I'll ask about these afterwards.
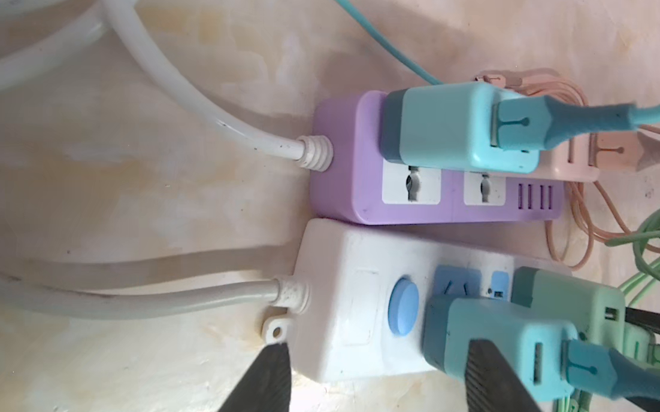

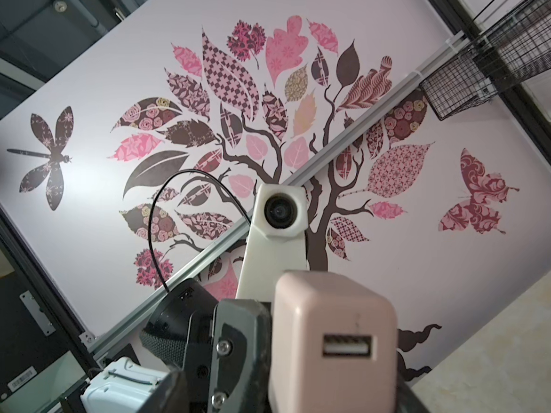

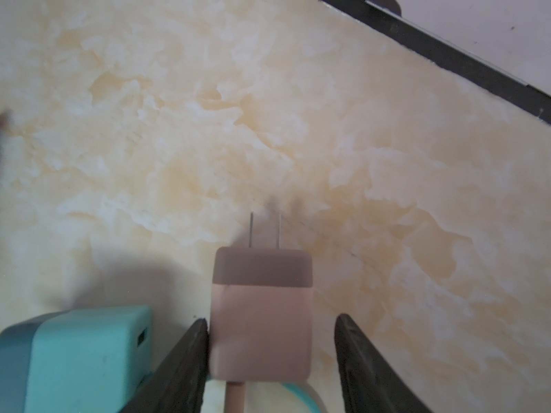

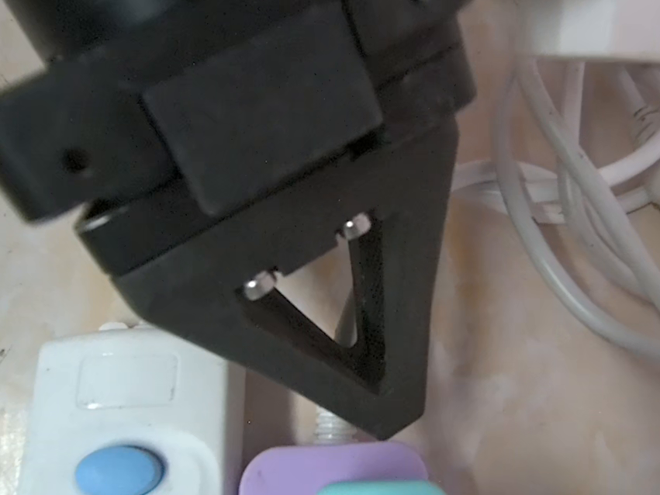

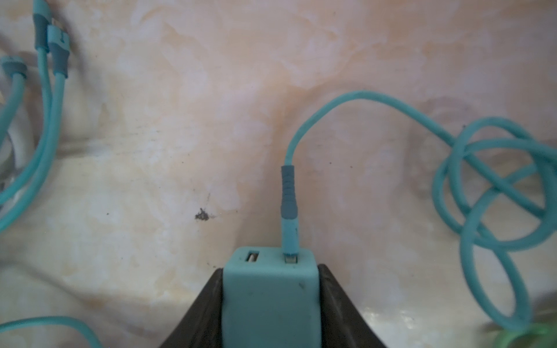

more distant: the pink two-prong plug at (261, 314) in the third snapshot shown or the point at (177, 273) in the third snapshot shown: The point at (177, 273) in the third snapshot shown.
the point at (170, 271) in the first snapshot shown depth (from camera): 14.7 cm.
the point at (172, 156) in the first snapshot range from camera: 14.2 cm.
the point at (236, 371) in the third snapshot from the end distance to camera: 9.1 cm.
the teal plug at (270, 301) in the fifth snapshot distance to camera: 7.4 cm.
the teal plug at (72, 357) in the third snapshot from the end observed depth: 8.8 cm.
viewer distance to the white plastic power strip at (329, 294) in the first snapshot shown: 15.1 cm.
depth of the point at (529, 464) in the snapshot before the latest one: 16.0 cm.
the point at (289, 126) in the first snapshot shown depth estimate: 16.5 cm.
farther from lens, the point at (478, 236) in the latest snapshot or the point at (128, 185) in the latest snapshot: The point at (128, 185) in the latest snapshot.
